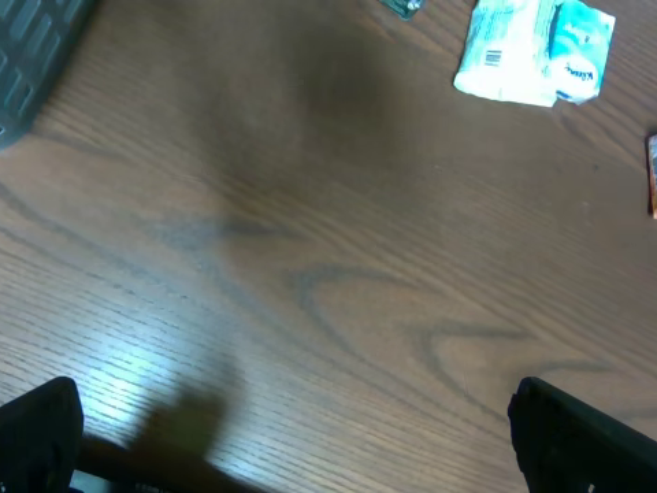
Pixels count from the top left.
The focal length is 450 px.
Looking at this photo, what's the depth of point (273, 406)?

0.329 metres

Say the depth of point (549, 199).

0.408 metres

What's the depth of point (310, 140) in this frame?

0.347 metres

How far is point (103, 173) from where the picture was taken?

0.302 metres

From this vantage point, how far off is point (611, 427)?

0.074 metres

